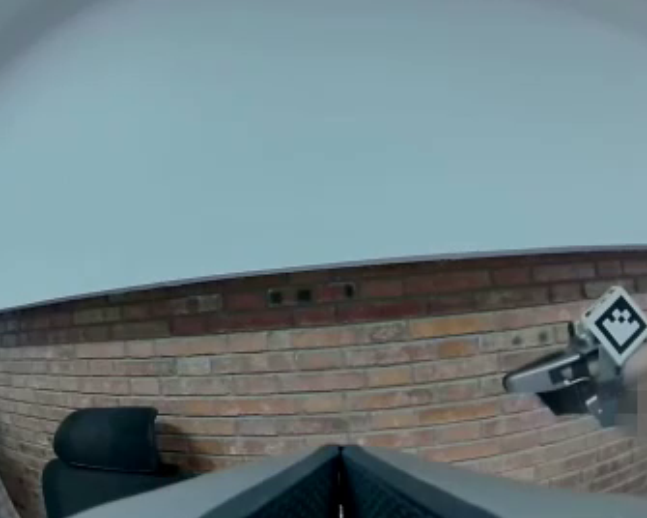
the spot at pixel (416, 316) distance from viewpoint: 72.5 cm
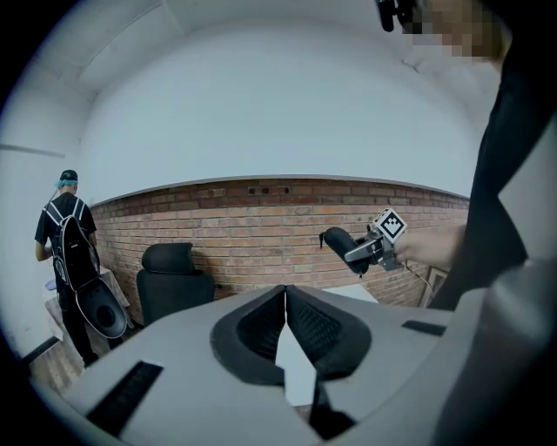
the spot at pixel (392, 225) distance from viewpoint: 27.7 cm
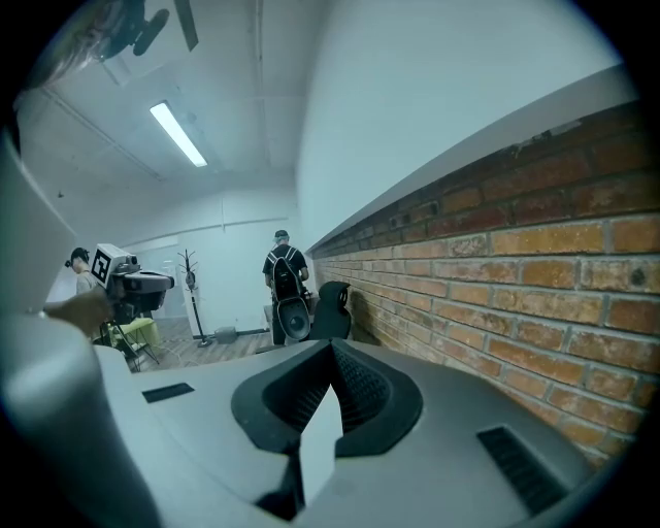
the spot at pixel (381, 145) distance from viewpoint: 35.3 cm
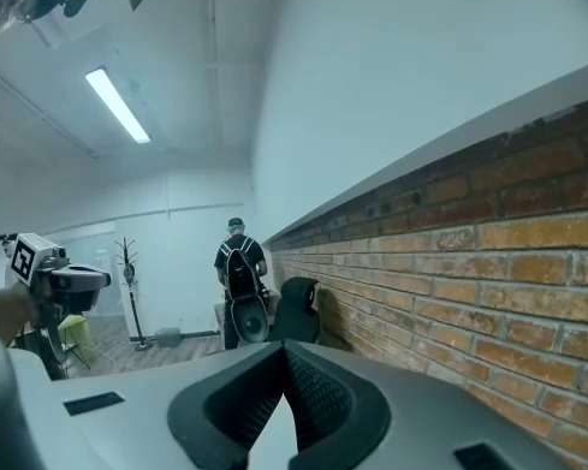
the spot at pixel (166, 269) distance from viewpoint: 243.4 cm
